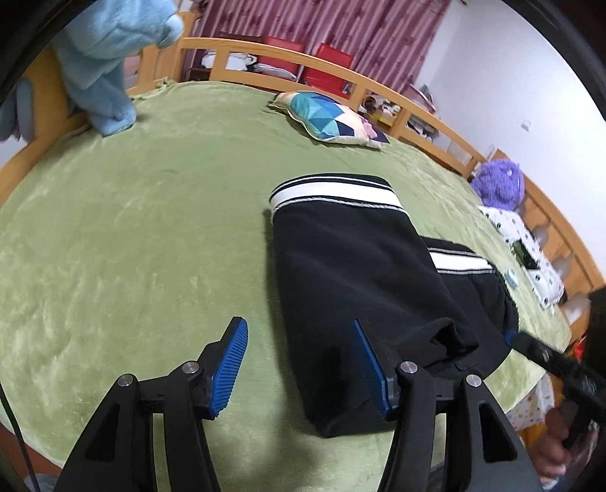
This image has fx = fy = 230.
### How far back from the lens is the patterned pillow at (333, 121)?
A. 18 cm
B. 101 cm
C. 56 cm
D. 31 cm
C

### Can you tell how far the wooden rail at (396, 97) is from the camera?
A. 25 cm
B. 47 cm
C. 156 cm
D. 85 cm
D

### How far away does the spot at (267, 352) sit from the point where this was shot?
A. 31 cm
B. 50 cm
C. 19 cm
C

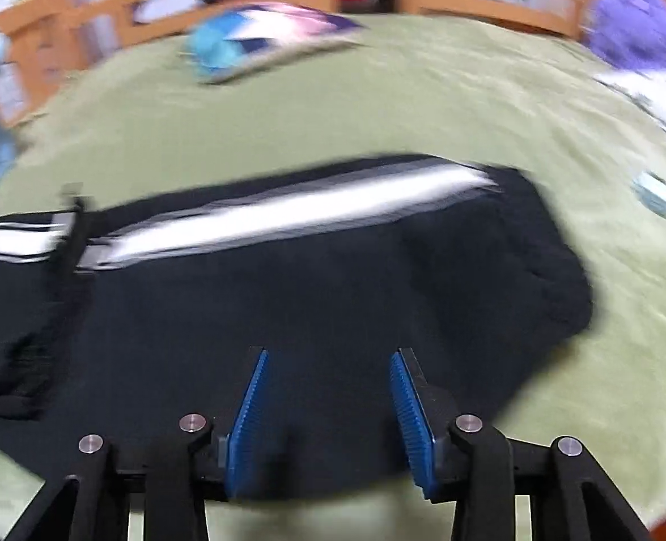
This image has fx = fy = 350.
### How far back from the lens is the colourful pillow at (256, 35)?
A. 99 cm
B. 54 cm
B

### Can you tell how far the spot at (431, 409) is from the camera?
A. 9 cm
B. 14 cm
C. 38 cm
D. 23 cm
A

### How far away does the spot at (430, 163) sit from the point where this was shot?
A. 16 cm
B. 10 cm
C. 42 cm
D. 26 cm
D

